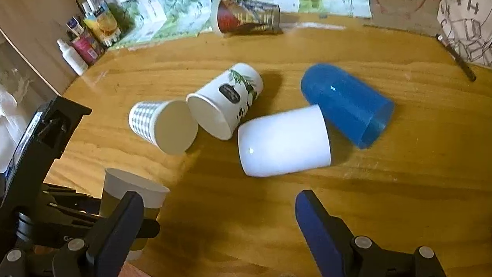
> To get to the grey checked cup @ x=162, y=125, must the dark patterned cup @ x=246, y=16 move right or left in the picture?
Left.
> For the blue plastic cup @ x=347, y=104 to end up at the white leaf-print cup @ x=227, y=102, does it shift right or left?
Left.
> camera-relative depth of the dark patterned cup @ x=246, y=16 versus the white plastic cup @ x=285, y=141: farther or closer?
Farther.
